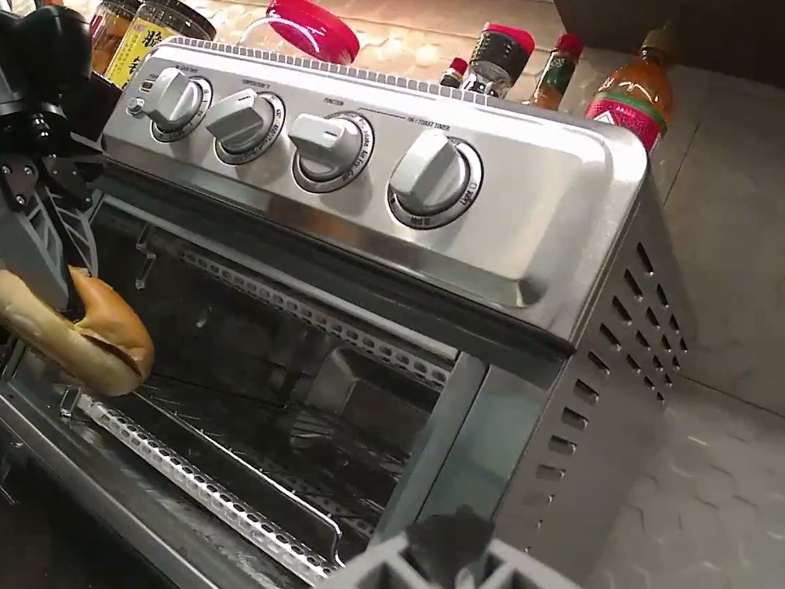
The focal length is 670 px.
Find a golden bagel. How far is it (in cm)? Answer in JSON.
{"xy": [110, 333], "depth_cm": 34.5}
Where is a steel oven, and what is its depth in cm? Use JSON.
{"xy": [528, 220], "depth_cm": 30.6}
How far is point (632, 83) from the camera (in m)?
0.52
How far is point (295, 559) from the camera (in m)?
0.41
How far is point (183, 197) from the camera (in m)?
0.44
